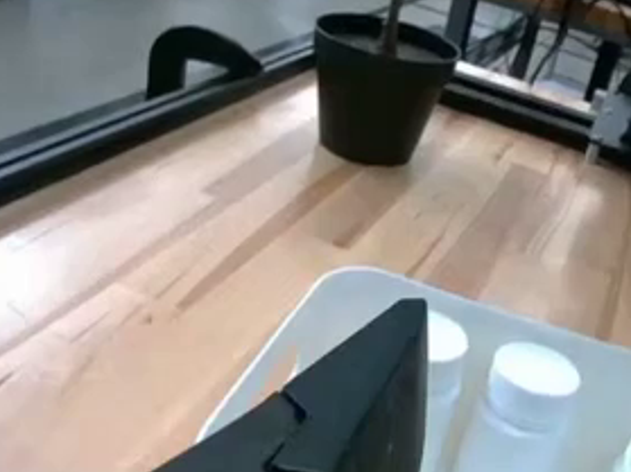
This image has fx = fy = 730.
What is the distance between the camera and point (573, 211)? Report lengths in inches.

Point (573, 211) sits about 23.2 inches away.

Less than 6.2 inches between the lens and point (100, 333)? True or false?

false

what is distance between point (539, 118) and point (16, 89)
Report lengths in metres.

Best guess: 2.614 metres.

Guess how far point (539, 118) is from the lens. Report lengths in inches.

The depth is 28.9 inches.

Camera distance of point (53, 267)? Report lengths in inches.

About 17.2 inches.

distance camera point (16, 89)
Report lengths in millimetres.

Estimated at 2967 millimetres.

